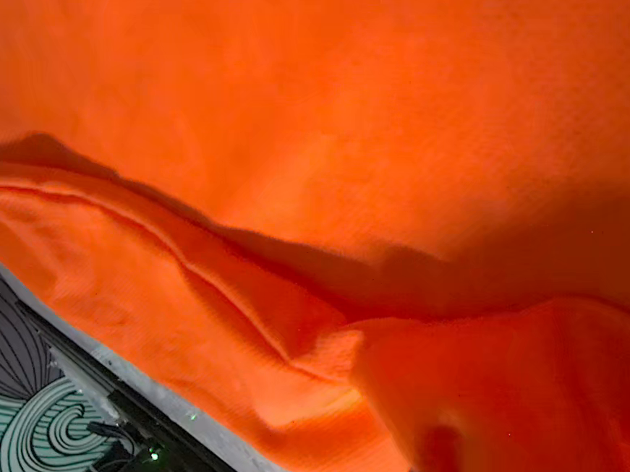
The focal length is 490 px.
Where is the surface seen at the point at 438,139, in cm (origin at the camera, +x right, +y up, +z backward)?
(2.2, 1.6, -8.2)

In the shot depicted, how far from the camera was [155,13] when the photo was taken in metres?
0.118

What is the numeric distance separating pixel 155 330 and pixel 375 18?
0.208 m

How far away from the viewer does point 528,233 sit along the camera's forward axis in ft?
0.268

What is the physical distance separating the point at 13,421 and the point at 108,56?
2.389ft

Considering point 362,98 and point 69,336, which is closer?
point 362,98

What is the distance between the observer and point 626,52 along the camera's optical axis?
0.054m

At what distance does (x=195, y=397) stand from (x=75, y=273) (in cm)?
7.9

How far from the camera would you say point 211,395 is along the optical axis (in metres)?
0.247

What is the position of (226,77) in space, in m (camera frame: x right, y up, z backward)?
(-0.018, 0.033, -0.112)

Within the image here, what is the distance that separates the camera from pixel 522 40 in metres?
0.062

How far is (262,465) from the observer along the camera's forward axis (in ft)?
1.175

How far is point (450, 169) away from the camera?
0.277 ft

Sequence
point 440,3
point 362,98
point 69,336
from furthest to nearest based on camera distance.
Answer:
point 69,336
point 362,98
point 440,3

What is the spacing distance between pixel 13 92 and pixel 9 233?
0.110 metres

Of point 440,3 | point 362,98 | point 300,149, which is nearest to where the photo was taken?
point 440,3

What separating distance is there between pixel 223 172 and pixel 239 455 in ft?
0.999

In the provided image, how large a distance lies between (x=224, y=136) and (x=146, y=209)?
0.208 ft

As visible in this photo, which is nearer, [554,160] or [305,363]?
[554,160]

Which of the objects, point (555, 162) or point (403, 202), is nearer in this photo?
point (555, 162)

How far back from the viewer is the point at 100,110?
168 millimetres

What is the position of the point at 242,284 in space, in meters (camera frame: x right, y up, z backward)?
(-0.018, -0.012, -0.149)

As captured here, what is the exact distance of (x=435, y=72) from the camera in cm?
7.5
